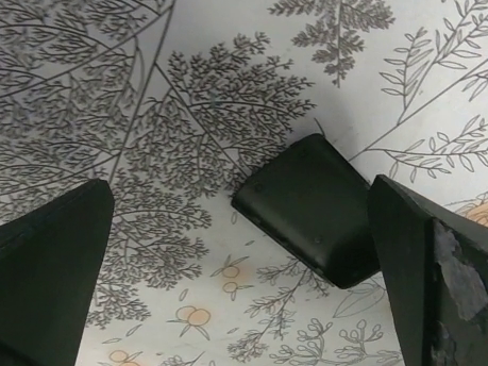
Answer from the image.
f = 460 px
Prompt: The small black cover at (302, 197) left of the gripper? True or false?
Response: False.

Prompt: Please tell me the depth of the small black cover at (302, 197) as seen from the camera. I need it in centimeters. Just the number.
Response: 16.5

